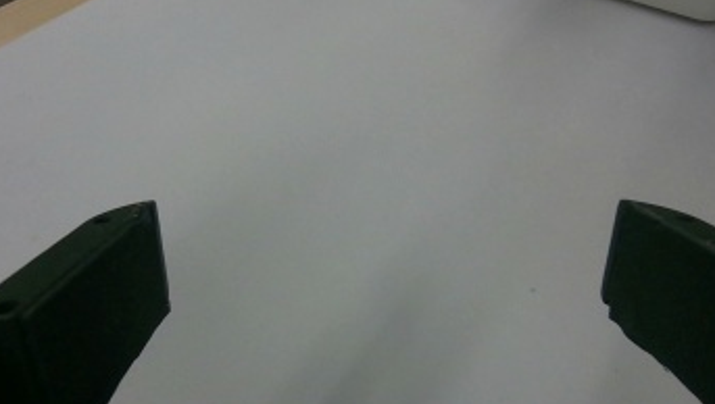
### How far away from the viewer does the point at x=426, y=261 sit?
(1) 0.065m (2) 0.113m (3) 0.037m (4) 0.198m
4

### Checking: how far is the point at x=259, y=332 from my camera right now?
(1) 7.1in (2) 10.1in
1

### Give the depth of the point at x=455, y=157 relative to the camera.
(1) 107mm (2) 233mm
2

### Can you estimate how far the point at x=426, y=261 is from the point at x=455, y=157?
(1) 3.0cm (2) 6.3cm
2

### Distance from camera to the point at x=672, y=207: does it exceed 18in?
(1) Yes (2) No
2

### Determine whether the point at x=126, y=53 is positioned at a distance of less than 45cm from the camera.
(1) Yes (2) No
1

